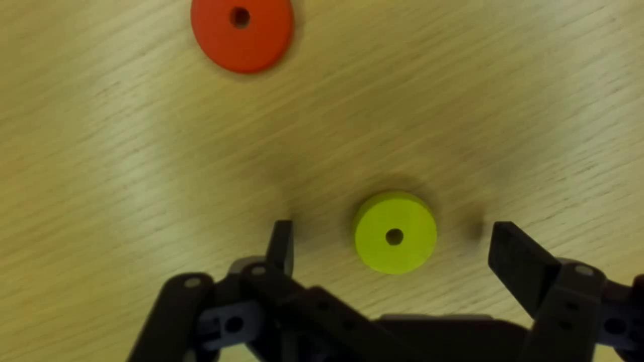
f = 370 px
Of the two, the table seen at x=150, y=125 and the surface at x=541, y=259, the one nearest the camera is the surface at x=541, y=259.
The straight-line distance between the surface at x=545, y=127 and the table seen at x=150, y=125 is 16.4 cm.
From where the picture was taken, the surface at x=295, y=36 is about 14.3 cm away.
From the surface at x=295, y=36 to the surface at x=621, y=50 it is 12.8 cm.
From the surface at x=376, y=209 to the surface at x=541, y=259 it is 6.1 cm.
A string stretched from the surface at x=358, y=70 to the surface at x=207, y=168 would measure 7.5 cm.
